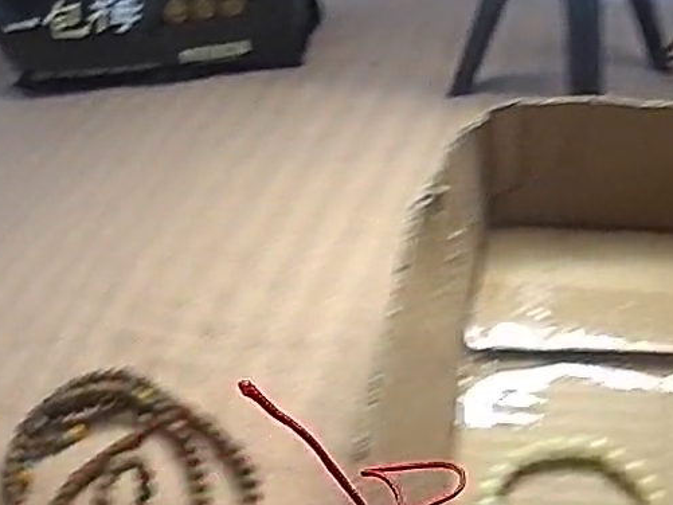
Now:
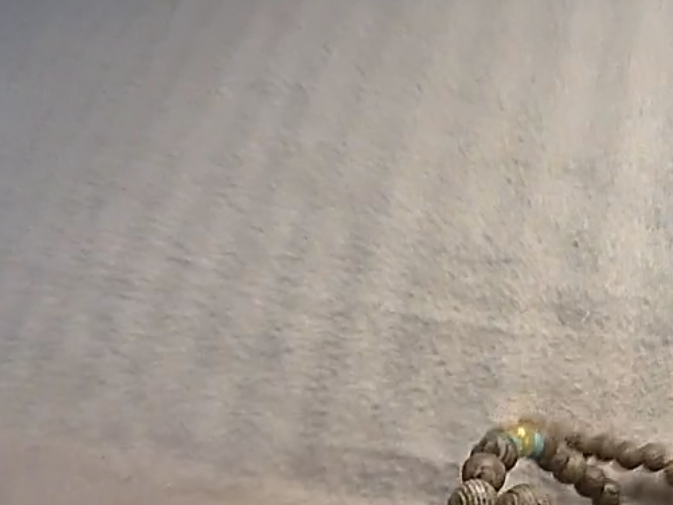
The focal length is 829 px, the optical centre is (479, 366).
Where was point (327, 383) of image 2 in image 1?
[73, 357]
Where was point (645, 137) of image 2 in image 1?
[284, 243]
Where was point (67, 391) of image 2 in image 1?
out of view
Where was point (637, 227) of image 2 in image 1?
[259, 289]
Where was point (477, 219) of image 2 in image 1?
[177, 281]
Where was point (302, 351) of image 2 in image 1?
[66, 341]
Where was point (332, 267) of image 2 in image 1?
[95, 301]
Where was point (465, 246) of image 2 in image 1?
[166, 294]
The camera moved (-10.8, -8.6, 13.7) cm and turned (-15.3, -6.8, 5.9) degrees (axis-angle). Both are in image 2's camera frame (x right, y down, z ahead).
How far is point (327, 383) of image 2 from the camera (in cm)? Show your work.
Same point in image 1: (73, 357)
Lens distortion: too large to triangulate
Depth ≈ 21.9 cm
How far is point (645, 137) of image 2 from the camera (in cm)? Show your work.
Same point in image 1: (284, 243)
Lens distortion: too large to triangulate
Depth ≈ 23.1 cm
